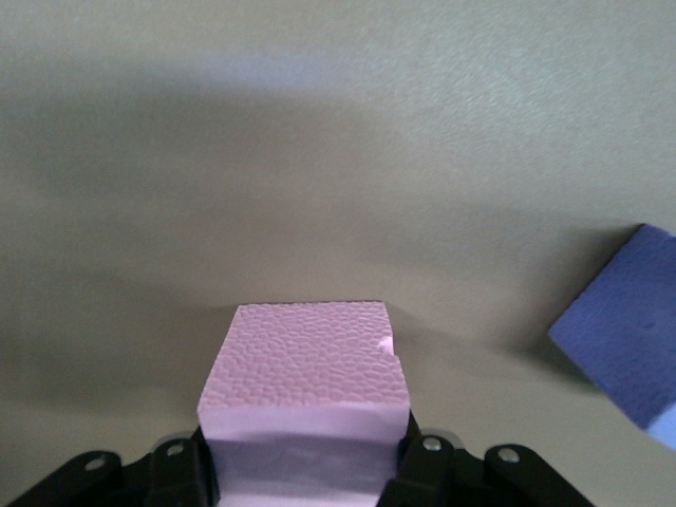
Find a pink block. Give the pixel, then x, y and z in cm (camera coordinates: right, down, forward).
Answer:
(305, 375), at (-1.1, 3.7, 12.4)

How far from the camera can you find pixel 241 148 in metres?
0.142

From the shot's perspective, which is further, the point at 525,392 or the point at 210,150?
the point at 525,392

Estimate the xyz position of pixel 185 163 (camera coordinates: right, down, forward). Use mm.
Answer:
(-54, -32, 143)

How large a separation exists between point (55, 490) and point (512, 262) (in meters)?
0.158

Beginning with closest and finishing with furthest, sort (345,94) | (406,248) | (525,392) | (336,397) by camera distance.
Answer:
1. (336,397)
2. (345,94)
3. (406,248)
4. (525,392)

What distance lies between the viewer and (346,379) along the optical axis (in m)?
0.123

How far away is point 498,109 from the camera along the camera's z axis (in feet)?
0.462

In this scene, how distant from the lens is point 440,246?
15.8 cm

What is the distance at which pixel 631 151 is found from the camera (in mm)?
147

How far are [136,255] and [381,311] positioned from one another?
9.6 centimetres

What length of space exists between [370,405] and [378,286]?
0.057m

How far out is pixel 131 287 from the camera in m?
0.159

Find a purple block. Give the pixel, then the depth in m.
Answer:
(625, 322), 0.139 m

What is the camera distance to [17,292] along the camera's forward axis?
158mm

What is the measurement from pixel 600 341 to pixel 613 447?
0.093 metres

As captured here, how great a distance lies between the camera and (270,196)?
0.148 meters

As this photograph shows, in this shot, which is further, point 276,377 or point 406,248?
point 406,248

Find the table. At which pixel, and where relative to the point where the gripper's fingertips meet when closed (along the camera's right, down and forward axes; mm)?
(317,158), offset (3, -94, -20)

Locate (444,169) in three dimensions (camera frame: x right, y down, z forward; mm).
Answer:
(37, -31, 147)
